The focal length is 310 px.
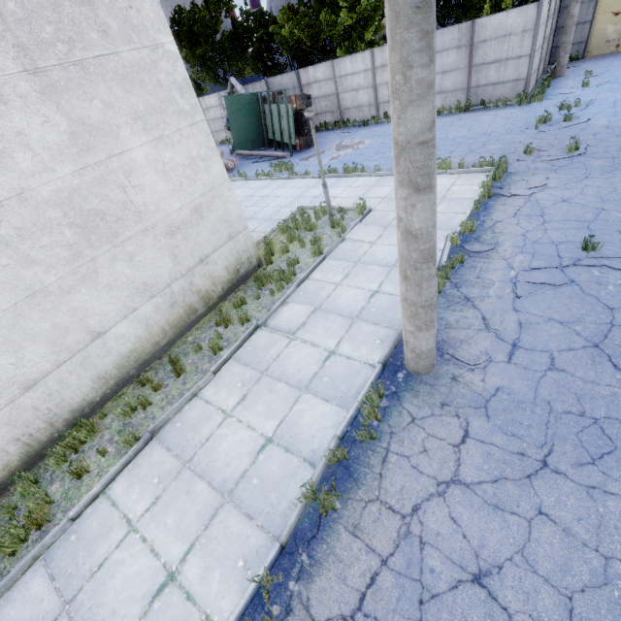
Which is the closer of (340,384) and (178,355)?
(340,384)

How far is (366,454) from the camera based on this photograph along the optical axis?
448cm

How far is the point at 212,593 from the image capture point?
3.70 meters

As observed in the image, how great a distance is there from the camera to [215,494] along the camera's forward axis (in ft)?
15.0

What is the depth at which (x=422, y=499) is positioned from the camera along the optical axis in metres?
3.91

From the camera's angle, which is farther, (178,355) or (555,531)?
(178,355)

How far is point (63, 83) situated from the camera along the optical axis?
497 cm

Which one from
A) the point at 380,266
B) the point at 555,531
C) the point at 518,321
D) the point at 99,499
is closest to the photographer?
the point at 555,531

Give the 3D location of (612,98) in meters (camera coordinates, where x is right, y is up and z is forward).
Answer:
(12.78, 8.96, 13.12)

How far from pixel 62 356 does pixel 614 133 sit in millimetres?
17091

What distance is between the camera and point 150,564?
4.09 meters

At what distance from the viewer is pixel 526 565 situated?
10.6 ft

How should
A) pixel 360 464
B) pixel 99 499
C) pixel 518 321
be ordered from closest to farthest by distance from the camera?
pixel 360 464, pixel 99 499, pixel 518 321

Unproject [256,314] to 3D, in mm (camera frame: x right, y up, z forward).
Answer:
(-1328, -108, 7656)

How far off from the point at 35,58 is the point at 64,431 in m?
6.31

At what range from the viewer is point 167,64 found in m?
6.13

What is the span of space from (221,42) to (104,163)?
28.6m

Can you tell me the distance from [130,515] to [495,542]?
4911 millimetres

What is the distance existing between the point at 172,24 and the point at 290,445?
1379 inches

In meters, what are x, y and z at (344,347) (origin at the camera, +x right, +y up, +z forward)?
(0.68, -0.74, 6.14)

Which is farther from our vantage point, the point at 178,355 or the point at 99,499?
the point at 178,355

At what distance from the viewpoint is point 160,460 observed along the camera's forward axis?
523 centimetres

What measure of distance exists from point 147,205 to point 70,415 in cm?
444
